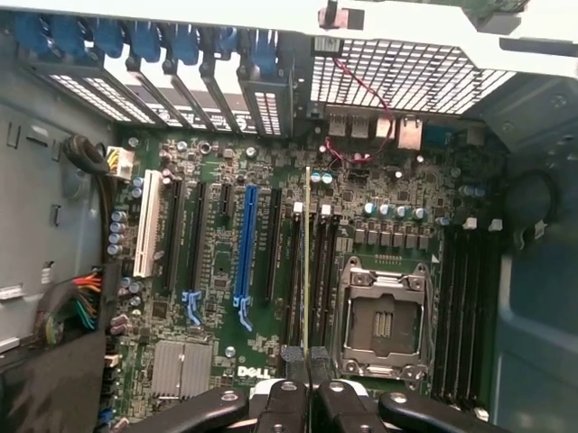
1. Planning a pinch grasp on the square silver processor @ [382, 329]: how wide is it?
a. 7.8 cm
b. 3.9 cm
a.
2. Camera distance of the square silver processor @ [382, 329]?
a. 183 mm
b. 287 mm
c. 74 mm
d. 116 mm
b.
